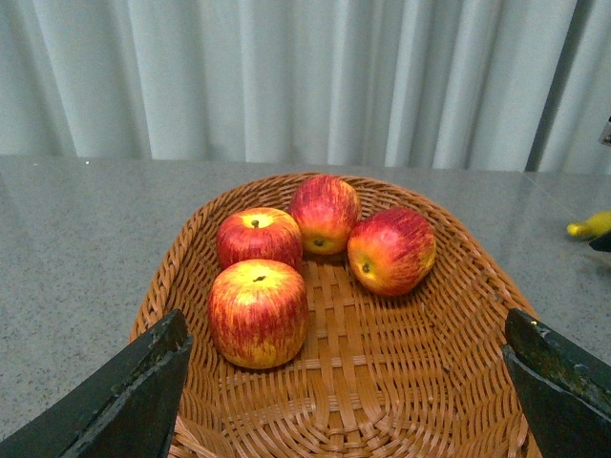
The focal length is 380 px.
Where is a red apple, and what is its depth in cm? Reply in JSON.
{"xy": [326, 204], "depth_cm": 34.2}
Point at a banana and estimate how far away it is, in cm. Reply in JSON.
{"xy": [597, 224], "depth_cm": 43.5}
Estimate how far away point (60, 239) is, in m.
0.426
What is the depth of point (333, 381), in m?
0.252
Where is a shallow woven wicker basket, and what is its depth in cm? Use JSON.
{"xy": [402, 376], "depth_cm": 25.6}
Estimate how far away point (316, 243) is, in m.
0.356
